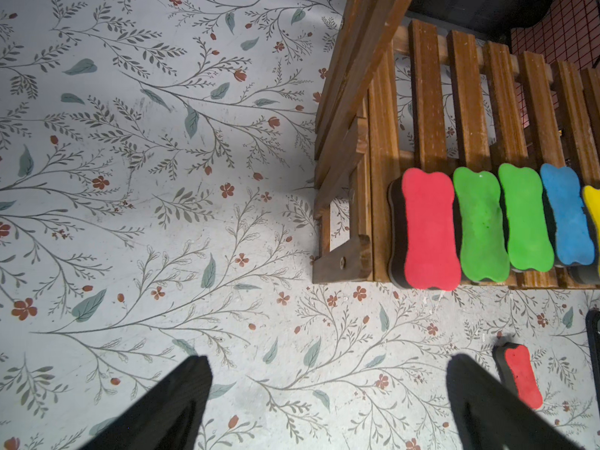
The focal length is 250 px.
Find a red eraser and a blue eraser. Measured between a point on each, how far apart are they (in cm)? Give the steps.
Red eraser: pixel (513, 353), depth ≈ 31.3 cm
Blue eraser: pixel (561, 182), depth ≈ 18.4 cm
Offset across the image ≈ 19.0 cm
Depth offset = 31.3 − 18.4 = 12.9 cm
Total distance = √(offset across the image² + depth offset²) = √(19.0² + 12.9²) = 23.0 cm
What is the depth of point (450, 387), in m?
0.093
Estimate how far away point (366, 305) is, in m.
0.305
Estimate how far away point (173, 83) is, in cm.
31.0
